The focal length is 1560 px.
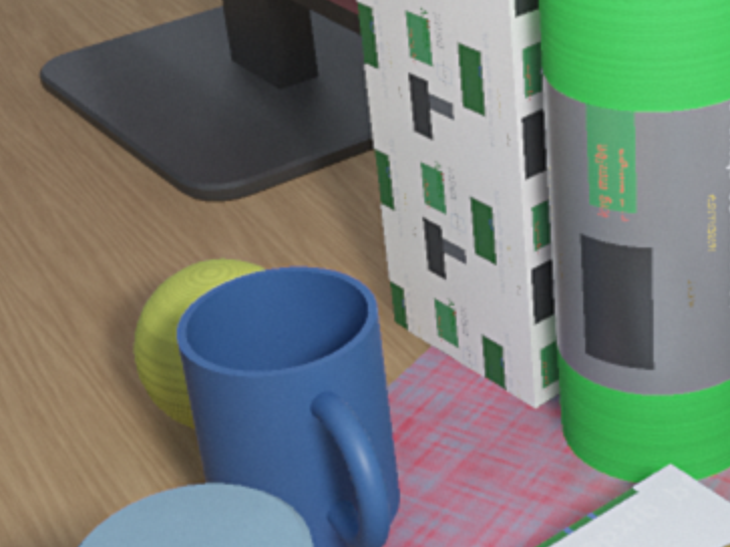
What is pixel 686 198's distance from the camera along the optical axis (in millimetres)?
498

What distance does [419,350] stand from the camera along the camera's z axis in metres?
0.654

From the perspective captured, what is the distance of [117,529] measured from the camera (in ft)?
1.254

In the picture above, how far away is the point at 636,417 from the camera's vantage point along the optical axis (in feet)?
1.793

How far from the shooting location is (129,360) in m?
0.672

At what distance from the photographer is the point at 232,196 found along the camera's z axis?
0.782 meters

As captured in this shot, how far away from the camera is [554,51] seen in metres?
0.497

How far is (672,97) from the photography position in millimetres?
479
